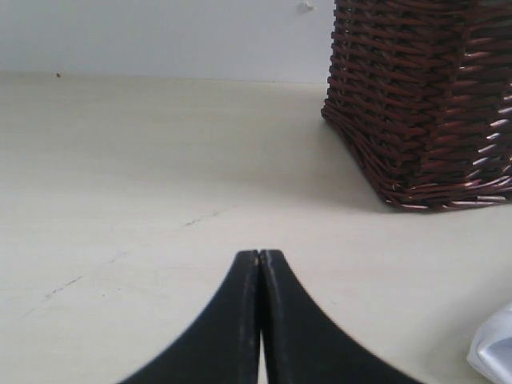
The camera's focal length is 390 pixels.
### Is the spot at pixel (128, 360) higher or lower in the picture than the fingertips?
lower

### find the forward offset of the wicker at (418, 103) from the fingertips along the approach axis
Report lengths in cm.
about 25.7 cm

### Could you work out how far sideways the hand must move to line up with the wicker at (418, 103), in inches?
right 5.8 in

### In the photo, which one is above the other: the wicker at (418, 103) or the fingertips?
the wicker at (418, 103)

